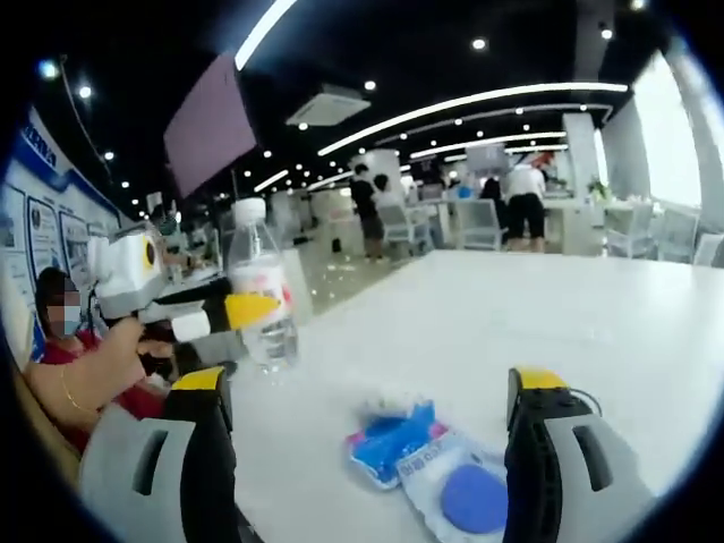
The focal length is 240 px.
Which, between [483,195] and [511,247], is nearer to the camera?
[511,247]

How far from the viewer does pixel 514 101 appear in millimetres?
3089

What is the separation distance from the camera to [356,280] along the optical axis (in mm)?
3460

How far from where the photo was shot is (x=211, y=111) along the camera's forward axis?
49.5cm

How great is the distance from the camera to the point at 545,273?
64.1 centimetres

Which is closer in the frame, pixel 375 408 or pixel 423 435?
pixel 423 435

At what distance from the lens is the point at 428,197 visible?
11.370 ft

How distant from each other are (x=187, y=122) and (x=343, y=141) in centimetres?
459.2

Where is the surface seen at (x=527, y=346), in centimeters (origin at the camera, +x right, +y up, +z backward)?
(32.4, -14.9, -37.7)

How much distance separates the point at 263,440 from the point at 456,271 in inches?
32.00

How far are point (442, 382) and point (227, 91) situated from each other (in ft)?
2.789

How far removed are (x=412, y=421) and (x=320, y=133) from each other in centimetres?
491.2

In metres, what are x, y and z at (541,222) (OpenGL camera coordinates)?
(1.622, 0.438, -1.714)

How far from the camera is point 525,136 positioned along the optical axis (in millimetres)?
4204

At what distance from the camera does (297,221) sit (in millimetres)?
5096

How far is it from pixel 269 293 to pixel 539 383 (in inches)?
8.30

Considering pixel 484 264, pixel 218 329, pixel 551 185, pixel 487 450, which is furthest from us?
pixel 551 185

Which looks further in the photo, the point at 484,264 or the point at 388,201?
the point at 388,201

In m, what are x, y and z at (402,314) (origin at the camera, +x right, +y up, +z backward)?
(0.110, -0.116, -0.637)

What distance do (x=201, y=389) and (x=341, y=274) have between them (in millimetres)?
3764

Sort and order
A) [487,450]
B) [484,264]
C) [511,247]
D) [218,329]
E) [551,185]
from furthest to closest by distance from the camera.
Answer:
1. [551,185]
2. [511,247]
3. [484,264]
4. [487,450]
5. [218,329]

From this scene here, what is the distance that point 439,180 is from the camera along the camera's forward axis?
3.338 meters

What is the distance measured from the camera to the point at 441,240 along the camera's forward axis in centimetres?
356.7
